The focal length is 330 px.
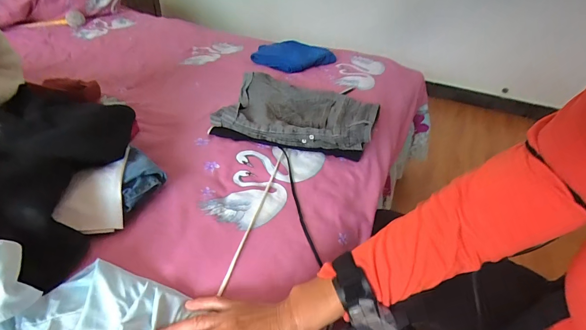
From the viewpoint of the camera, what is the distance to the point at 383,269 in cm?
34.5

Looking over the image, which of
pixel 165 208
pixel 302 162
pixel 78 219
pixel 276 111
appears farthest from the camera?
pixel 276 111

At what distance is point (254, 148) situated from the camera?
71.7 centimetres

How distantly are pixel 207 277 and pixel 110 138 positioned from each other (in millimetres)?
332

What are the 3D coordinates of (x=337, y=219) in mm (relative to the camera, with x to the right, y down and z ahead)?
(80, 99, 596)

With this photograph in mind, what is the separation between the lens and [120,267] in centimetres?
42.9

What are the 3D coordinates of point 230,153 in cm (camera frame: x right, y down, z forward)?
(-13.1, -2.3, 69.1)

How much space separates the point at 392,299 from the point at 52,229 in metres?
0.447

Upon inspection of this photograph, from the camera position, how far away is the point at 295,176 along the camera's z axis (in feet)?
2.118

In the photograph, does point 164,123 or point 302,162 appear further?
point 164,123

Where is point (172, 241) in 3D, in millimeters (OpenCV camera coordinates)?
(-180, 115, 488)

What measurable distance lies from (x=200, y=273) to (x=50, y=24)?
67.09 inches

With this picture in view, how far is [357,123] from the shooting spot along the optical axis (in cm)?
72.0

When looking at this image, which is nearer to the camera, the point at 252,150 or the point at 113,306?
the point at 113,306

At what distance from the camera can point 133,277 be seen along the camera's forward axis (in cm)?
41.7

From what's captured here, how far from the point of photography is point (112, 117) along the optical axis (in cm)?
63.5

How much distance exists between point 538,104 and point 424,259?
103.62 inches

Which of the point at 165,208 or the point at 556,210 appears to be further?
the point at 165,208

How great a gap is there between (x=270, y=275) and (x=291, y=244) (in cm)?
6.4

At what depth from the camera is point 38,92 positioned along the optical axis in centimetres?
63.7

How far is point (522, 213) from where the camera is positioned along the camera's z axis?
0.949ft

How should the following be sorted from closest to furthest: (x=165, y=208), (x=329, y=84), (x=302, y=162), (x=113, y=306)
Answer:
1. (x=113, y=306)
2. (x=165, y=208)
3. (x=302, y=162)
4. (x=329, y=84)

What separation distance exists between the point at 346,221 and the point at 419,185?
1.252 meters
